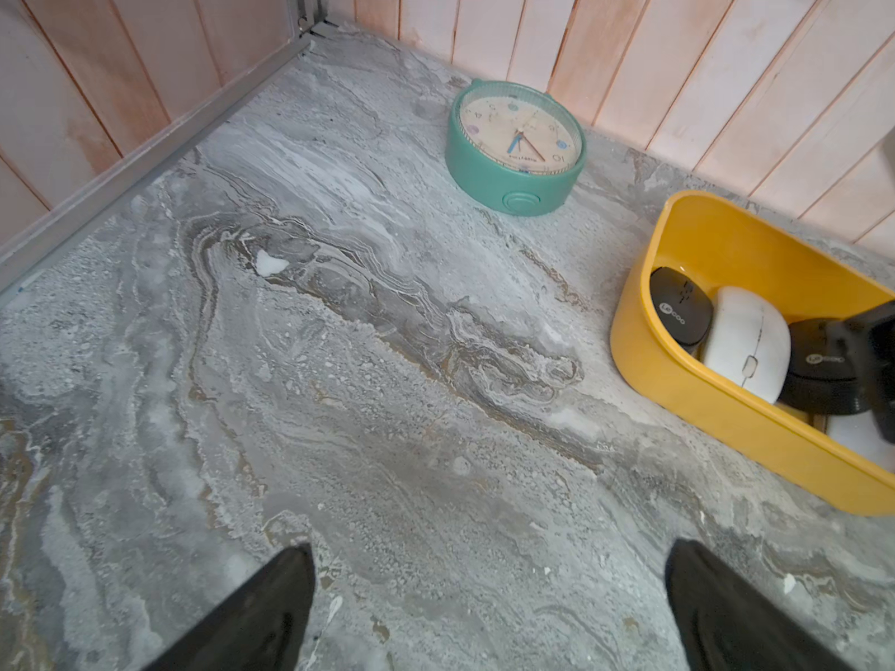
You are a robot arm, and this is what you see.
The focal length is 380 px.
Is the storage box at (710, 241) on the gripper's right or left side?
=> From what I can see, right.
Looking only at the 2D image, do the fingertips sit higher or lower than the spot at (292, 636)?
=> In the 2D image, the fingertips appear higher than the spot at (292, 636).
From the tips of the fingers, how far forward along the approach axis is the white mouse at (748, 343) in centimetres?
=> Around 17.8 cm to go.
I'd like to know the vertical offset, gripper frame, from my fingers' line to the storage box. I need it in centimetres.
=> Go 1.8 cm up.
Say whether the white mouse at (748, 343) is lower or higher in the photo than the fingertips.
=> In the photo, the white mouse at (748, 343) appears higher than the fingertips.
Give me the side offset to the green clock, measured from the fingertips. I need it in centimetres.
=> From here, 2.3 cm right.
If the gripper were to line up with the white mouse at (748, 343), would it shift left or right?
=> My answer: right.
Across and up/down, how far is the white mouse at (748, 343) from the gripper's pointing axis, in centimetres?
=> It's 18.5 cm right and 3.4 cm down.
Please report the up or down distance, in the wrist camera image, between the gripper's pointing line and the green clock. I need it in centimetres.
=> Roughly 8.7 cm up.
